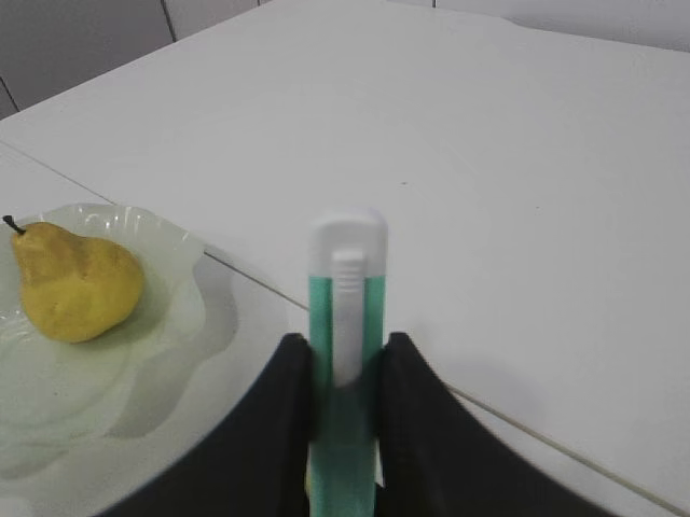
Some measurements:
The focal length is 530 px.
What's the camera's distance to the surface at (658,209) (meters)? 0.420 meters
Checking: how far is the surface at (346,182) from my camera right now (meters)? 0.491 meters
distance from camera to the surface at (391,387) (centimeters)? 9.5 centimeters
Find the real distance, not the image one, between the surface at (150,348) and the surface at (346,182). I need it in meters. 0.226 meters
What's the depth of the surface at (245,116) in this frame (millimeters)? 612 millimeters
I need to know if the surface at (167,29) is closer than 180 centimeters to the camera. yes
